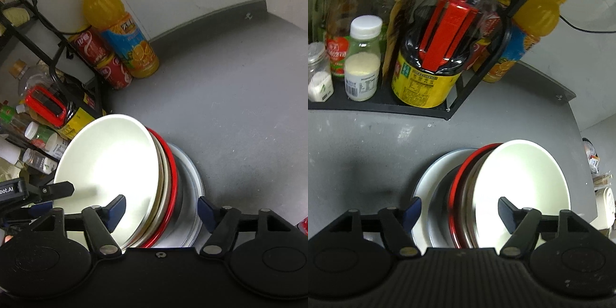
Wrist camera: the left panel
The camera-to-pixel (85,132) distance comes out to 188 millimeters.
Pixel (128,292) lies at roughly 37 millimeters from the camera.
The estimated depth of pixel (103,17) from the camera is 250 millimeters.
